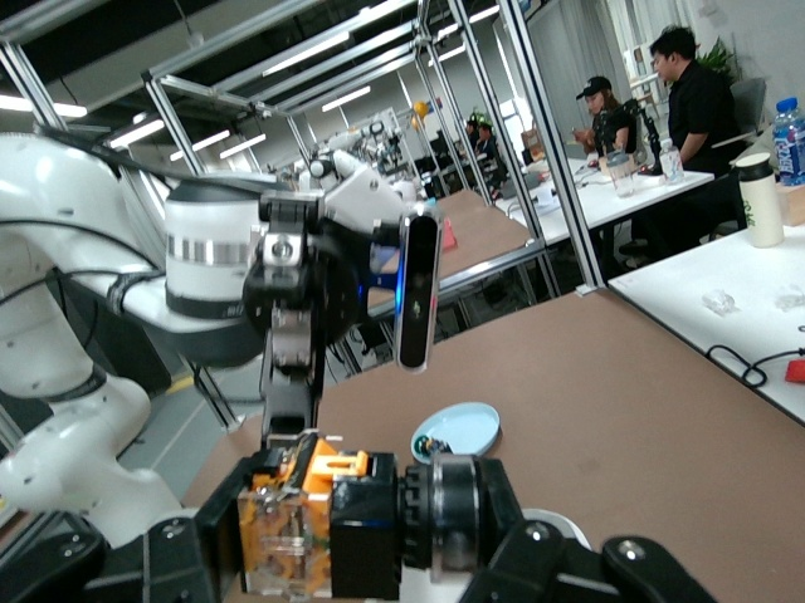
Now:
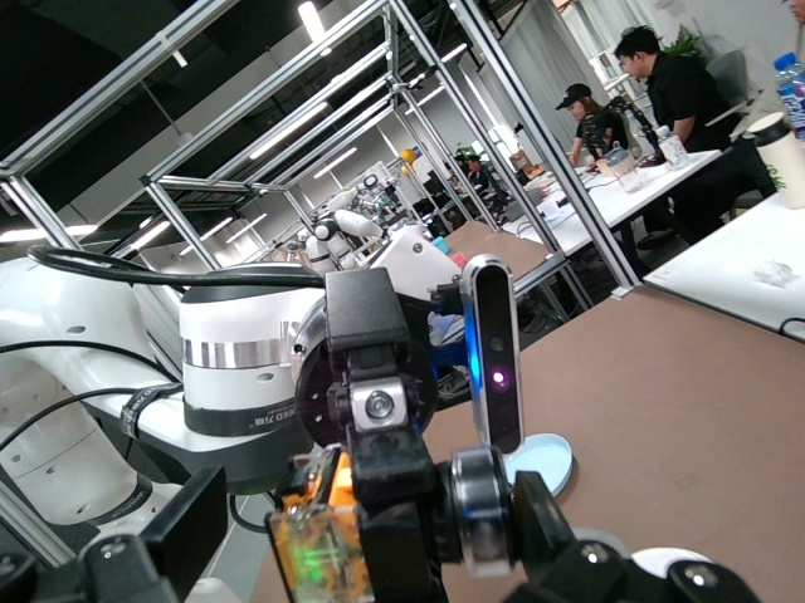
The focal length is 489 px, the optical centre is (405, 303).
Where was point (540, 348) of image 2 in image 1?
[499, 325]
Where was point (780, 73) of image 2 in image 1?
[780, 115]
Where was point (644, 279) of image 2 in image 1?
[608, 282]
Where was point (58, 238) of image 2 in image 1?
[45, 114]
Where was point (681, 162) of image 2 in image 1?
[675, 178]
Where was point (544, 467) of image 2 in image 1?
[471, 433]
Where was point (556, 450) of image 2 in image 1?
[487, 419]
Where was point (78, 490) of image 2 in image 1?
[35, 367]
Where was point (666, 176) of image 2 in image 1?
[658, 188]
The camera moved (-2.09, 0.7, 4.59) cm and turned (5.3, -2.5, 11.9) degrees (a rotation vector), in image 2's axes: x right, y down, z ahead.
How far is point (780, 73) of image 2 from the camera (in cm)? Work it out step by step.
Same point in image 1: (780, 115)
Lens distortion: small
Without the rotation = (780, 115) rotated by (-5.3, 2.5, -11.9) degrees = (757, 86)
Parallax in x = 757 - 780 = -23 px
Pixels from centre = 757 - 405 = 352 px
Depth = (focal length * move right - pixels from centre * move ahead) / parallax = (489 * (-2.09) - 352 * 4.59) / (-23) = (-1022.01 - 1615.68) / (-23) = -2637.69 / (-23) = 114.7 cm
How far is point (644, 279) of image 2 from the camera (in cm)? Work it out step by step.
Same point in image 1: (608, 282)
Lens distortion: small
Without the rotation = (608, 282) rotated by (-5.3, 2.5, -11.9) degrees = (628, 283)
Parallax in x = 628 - 644 = -16 px
Pixels from centre = 628 - 405 = 223 px
Depth = (focal length * move right - pixels from centre * move ahead) / parallax = (489 * (-2.09) - 223 * 4.59) / (-16) = (-1022.01 - 1023.57) / (-16) = -2045.58 / (-16) = 127.8 cm
